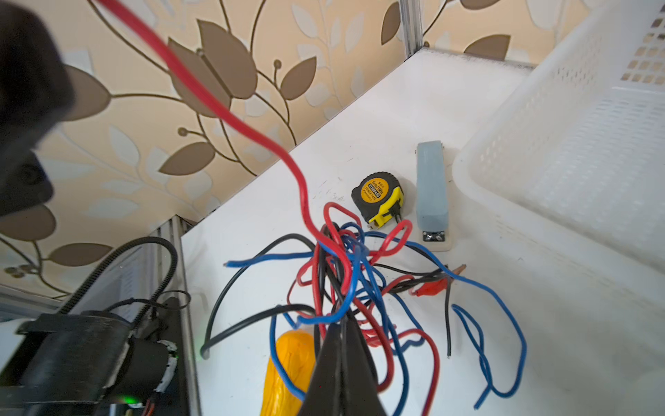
Would a leftward move of the gripper carry it toward the yellow tape measure seen at column 381, row 196? no
What's the sideways direction that gets the gripper in line with the grey stapler seen at column 431, row 187? right
Would the fingertips end up beyond the yellow tape measure seen at column 381, row 196 if the gripper moved forward exactly 50 cm? yes
